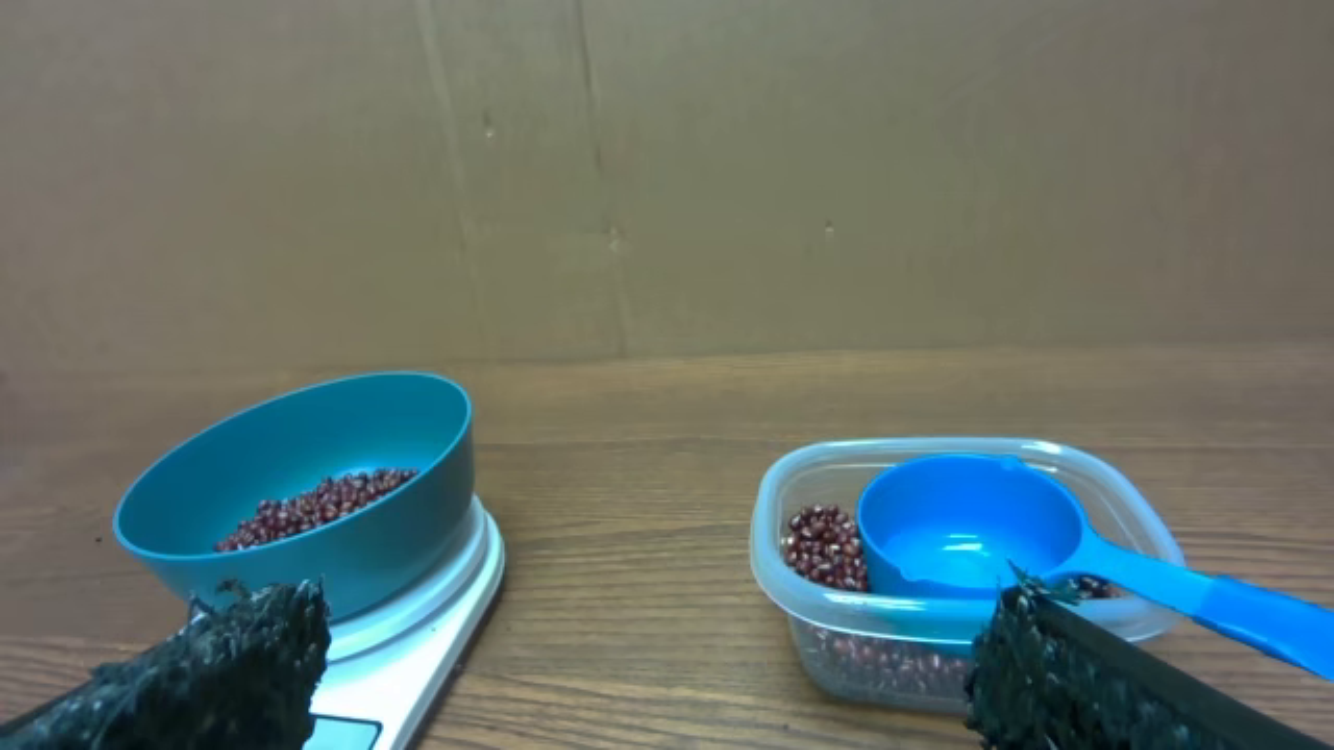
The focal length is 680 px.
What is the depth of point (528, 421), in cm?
56.4
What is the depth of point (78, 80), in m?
0.66
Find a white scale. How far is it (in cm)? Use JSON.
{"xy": [401, 644], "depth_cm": 31.7}
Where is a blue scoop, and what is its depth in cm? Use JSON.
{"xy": [961, 513], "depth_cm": 31.9}
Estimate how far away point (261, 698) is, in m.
0.08
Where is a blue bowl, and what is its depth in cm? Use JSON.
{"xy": [363, 423], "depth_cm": 42.0}
